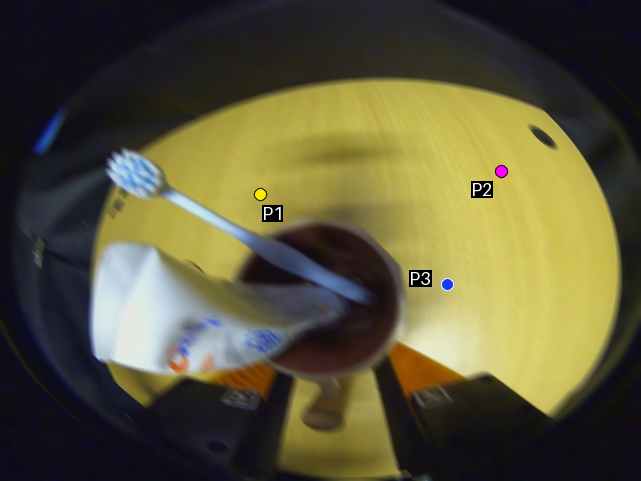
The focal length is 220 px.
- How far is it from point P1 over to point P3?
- roughly 213 millimeters
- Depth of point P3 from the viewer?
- Looks like 158 millimeters.
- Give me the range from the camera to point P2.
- Looks like 169 millimeters.
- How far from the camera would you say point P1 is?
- Depth: 224 millimeters.
